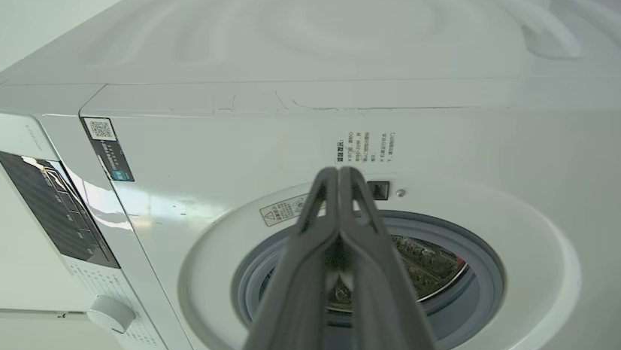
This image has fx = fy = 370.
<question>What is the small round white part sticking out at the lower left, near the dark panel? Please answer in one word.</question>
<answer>Knob</answer>
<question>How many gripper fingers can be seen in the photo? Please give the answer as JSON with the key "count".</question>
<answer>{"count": 2}</answer>
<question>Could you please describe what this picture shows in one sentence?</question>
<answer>A grey gripper is held in front of a white front-loading washing machine with a round open doorway, a dark control panel and several printed labels.</answer>
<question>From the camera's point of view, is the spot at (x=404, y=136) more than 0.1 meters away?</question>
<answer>Yes.</answer>
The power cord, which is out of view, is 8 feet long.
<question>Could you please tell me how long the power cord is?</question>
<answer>The power cord is 8 feet long.</answer>
